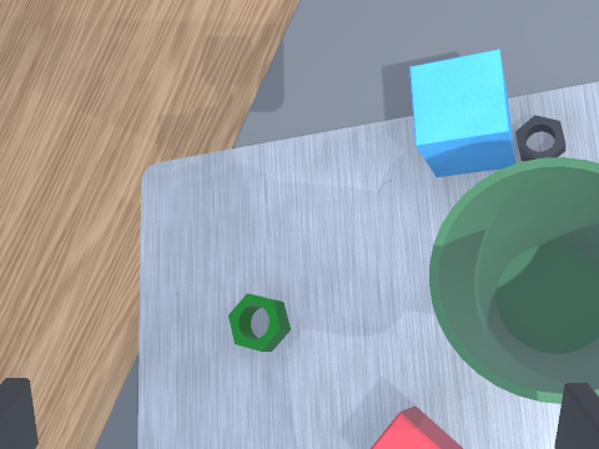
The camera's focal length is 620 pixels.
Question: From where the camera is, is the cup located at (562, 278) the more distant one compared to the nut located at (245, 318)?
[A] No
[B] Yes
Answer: [A] No

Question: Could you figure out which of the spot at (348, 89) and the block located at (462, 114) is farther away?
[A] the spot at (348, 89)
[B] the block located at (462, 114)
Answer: [A] the spot at (348, 89)

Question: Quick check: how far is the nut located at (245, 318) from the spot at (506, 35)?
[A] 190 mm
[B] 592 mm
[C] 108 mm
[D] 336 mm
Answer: [A] 190 mm

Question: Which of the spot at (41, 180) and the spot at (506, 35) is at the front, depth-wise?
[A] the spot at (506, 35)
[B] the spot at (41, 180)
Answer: [A] the spot at (506, 35)

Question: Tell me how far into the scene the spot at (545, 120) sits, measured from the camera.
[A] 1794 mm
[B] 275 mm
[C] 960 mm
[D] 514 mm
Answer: [B] 275 mm

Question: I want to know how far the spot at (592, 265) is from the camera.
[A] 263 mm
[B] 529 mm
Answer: [A] 263 mm

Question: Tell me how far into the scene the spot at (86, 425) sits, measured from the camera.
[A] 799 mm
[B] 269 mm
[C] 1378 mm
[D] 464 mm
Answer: [C] 1378 mm

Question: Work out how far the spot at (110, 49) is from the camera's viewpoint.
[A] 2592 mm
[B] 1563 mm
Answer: [B] 1563 mm

